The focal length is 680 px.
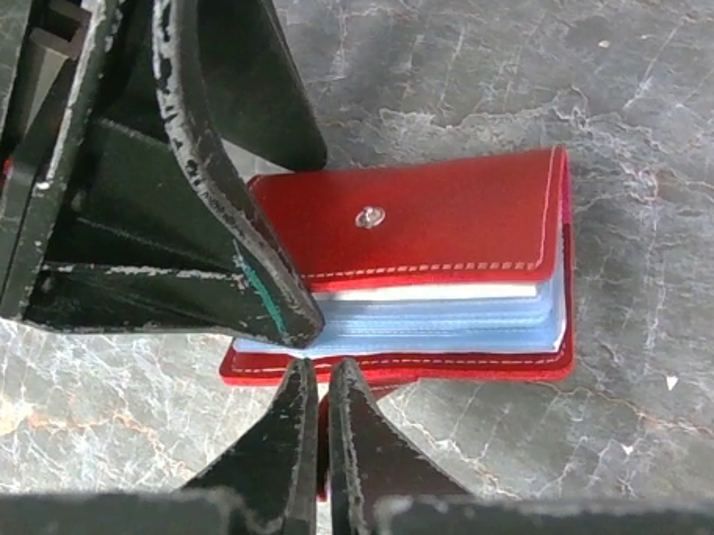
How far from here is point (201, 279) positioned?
0.17 metres

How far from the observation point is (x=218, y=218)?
0.15 m

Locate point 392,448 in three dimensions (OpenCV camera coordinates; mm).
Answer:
(5, 25, 93)

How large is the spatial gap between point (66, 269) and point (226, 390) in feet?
0.36

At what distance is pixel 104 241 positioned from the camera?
6.08 inches

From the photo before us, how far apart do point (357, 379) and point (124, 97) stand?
7.0cm

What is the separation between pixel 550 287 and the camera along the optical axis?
0.544ft

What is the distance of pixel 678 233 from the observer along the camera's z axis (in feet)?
0.69

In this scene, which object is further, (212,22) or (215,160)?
(212,22)

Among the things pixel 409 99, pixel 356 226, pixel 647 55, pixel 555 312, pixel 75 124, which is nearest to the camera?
pixel 75 124

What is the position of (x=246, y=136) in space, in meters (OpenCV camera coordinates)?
(-0.039, -0.045, 0.236)

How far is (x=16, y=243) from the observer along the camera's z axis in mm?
137

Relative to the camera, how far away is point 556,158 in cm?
19.5

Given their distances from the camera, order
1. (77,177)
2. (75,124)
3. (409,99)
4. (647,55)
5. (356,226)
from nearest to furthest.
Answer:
(75,124) → (77,177) → (356,226) → (647,55) → (409,99)

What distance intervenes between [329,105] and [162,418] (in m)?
0.14

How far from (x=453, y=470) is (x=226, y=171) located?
0.13m

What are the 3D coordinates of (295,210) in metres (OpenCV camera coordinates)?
(-0.019, -0.018, 0.210)

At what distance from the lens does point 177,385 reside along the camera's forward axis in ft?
0.86

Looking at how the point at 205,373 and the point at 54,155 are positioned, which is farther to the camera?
the point at 205,373

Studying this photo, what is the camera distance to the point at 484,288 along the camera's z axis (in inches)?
6.52

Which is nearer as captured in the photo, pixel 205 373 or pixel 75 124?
pixel 75 124

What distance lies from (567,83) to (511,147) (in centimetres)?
2.7

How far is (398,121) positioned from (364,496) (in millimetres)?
188
